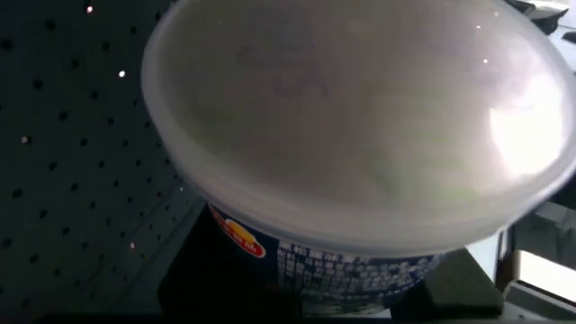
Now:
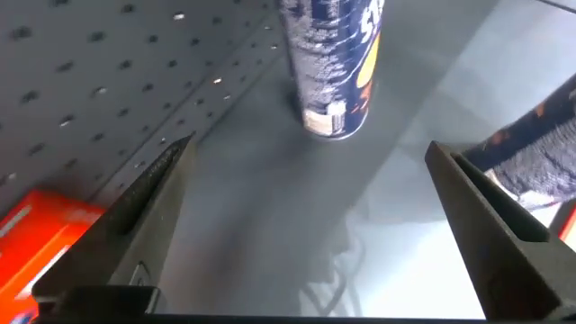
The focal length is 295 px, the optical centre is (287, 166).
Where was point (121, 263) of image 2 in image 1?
on the gripper
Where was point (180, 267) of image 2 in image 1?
out of view
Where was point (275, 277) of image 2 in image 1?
out of view
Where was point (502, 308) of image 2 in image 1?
on the gripper
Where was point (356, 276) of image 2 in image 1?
out of view
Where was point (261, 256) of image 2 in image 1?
out of view
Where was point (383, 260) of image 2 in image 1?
out of view
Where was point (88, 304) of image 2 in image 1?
on the gripper
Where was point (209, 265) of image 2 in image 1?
out of view
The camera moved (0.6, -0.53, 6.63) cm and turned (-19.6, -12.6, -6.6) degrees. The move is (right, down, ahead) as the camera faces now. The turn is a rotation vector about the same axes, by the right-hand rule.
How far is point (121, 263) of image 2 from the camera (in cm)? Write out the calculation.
In image 1: it moves with the camera, so can't triangulate
Depth by eye: about 7.1 cm
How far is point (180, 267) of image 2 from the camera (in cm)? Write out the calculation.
In image 1: out of view, so can't triangulate
Depth by eye: about 25.1 cm
